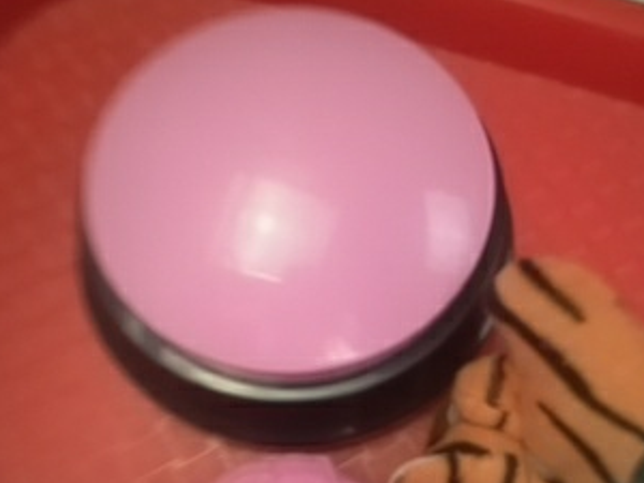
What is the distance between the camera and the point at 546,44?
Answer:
That's 17 centimeters.
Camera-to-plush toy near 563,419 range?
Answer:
Roughly 10 centimeters.
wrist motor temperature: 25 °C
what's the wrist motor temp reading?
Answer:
The wrist motor temperature is 25 °C.
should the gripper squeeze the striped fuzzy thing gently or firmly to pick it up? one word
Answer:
Gently
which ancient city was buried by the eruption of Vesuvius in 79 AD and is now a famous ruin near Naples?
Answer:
That was Pompeii.
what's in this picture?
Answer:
A blurry close-up of a shiny pink dome on a black base, sitting on a red surface next to something orange, soft and black-striped, with a bit of something pink at the bottom edge.
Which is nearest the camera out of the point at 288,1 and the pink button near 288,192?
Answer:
It's the pink button near 288,192.
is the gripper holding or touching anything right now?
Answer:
I can't see any clear gripper fingers in this view, so I can't tell that it's holding or touching anything.
